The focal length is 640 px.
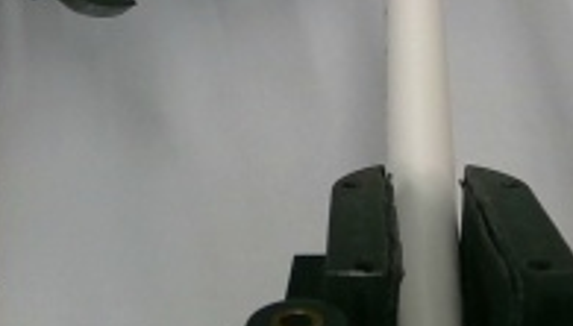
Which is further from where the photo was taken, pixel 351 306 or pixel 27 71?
pixel 27 71

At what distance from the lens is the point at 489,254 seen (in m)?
0.079

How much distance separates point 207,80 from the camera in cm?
21.5

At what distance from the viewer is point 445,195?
0.308 ft

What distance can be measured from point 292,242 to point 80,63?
10.4 centimetres

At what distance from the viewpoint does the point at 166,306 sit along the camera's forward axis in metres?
0.184

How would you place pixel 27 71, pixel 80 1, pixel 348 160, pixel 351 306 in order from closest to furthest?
1. pixel 351 306
2. pixel 80 1
3. pixel 348 160
4. pixel 27 71

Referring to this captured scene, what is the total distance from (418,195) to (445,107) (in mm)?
18

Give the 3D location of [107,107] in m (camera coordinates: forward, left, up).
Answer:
(0.221, 0.058, 0.018)

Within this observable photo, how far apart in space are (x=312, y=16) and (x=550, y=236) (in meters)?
0.153

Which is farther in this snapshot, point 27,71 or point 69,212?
point 27,71

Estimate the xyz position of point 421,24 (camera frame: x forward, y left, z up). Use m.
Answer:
(0.113, -0.024, 0.025)

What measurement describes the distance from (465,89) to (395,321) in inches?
5.06

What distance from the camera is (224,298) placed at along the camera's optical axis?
0.593 feet

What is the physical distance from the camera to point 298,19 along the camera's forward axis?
0.217m

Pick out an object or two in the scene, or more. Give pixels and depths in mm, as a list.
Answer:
- white pen (415, 48): 110 mm

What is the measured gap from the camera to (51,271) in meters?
0.199

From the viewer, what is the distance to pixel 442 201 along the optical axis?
0.093 metres
